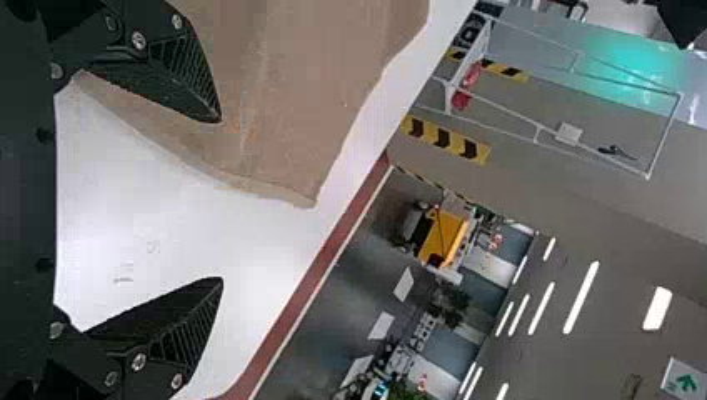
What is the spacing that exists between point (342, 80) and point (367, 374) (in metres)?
8.709

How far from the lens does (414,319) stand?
11.985m

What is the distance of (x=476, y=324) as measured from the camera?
47.073ft

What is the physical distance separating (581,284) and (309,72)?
723.8cm

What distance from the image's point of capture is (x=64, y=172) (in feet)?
0.726

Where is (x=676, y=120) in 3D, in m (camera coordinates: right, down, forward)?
(1.838, -0.451, 2.080)

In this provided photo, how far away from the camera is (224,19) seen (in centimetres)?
27.3

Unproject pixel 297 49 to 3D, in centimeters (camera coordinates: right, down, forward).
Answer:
(-5.9, -14.3, 34.6)

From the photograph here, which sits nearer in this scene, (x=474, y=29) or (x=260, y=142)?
(x=260, y=142)

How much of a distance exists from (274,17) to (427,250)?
4.614 meters

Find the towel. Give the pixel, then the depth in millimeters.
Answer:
(284, 100), 361 millimeters

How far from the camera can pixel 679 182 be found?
1.934 metres

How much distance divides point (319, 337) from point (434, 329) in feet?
39.526

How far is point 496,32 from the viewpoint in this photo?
2537 mm

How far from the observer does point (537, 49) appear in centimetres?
242.2

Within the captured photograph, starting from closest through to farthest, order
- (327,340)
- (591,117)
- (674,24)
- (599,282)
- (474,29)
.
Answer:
(674,24)
(591,117)
(474,29)
(327,340)
(599,282)

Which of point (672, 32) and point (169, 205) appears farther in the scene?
point (672, 32)

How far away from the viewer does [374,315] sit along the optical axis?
19.565 feet
